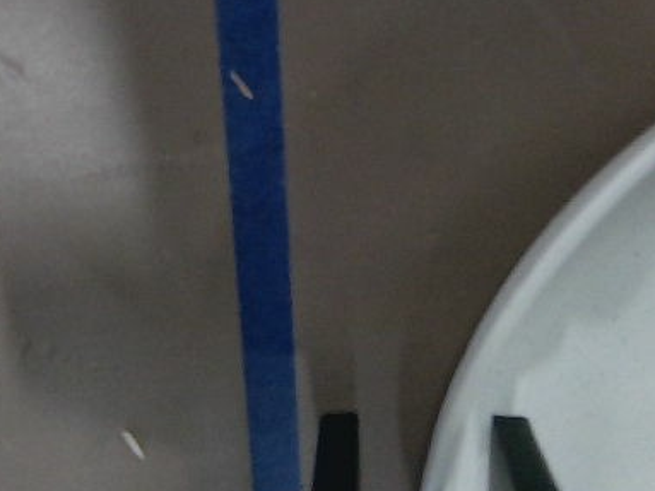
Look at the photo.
What's the depth of the spot at [120, 187] in this frame? Answer in a sentence.
=> The spot at [120, 187] lies at roughly 14.4 cm from the camera.
Depth of the spot at [407, 483] minus depth of the spot at [390, 113]? Answer in a sentence.
=> Behind the spot at [390, 113], at a greater camera distance, sits the spot at [407, 483], by 4.1 cm.
What depth would a depth sensor at the camera report for the spot at [223, 474]? Answer in a sentence.
=> The range from the camera to the spot at [223, 474] is 17.7 cm.
What's the depth to the spot at [445, 252]? Answer in a sentence.
=> The camera depth at the spot at [445, 252] is 16.2 cm.
How distant is the spot at [223, 474] from the spot at [566, 70]? Answer in a sentence.
=> The actual distance between the spot at [566, 70] and the spot at [223, 474] is close to 11.0 cm.
Compute the depth of the spot at [238, 390] in camera coordinates. Answer in a sentence.
=> Seen from the camera, the spot at [238, 390] lies at a depth of 16.8 cm.
need distance the spot at [445, 252] to the spot at [120, 187]
Answer in a sentence.
=> Going straight from the spot at [445, 252] to the spot at [120, 187] covers 6.4 cm.
How much distance separates the camera from the spot at [566, 70]? Answer in a sentence.
=> Relative to the camera, the spot at [566, 70] sits at a depth of 14.8 cm.
